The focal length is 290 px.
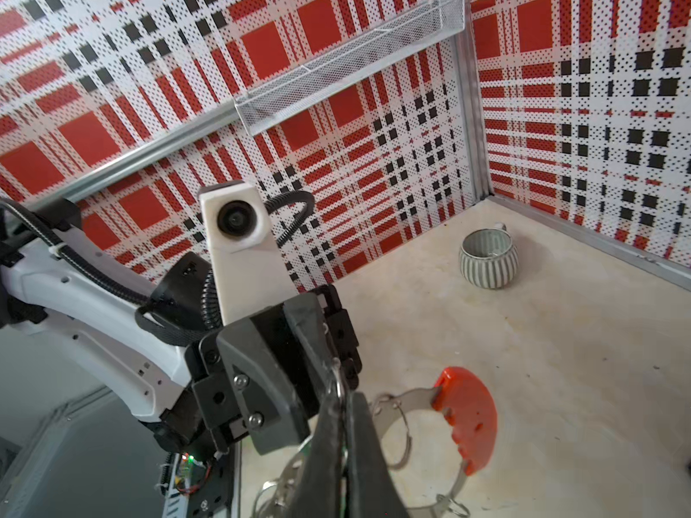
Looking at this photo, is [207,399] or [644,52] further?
[644,52]

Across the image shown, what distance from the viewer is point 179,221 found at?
2.096ft

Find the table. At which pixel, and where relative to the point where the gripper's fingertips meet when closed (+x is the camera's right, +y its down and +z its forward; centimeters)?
(552,336), offset (31.1, 6.0, 34.6)

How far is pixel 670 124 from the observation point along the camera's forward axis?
0.407 metres

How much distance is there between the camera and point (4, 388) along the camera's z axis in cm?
69.6

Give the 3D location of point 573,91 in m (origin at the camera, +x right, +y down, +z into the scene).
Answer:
(0.391, -0.268, 0.498)

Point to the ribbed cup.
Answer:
(488, 257)

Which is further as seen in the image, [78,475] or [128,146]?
[78,475]

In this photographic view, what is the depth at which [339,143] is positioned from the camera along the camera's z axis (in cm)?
66.9

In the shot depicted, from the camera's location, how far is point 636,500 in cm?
29.4

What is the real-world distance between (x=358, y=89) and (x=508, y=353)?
561 millimetres

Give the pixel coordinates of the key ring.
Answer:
[416,397]

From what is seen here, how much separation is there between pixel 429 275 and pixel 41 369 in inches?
37.66

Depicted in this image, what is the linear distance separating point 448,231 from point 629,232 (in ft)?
1.065

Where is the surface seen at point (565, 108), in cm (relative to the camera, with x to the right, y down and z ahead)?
(39.7, -25.3, 52.6)

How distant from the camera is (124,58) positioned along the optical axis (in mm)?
494

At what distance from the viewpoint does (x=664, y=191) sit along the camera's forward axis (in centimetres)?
45.4

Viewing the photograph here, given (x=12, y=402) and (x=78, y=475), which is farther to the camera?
(x=12, y=402)

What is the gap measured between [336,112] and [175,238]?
0.449 m

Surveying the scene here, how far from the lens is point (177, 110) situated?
21.55 inches
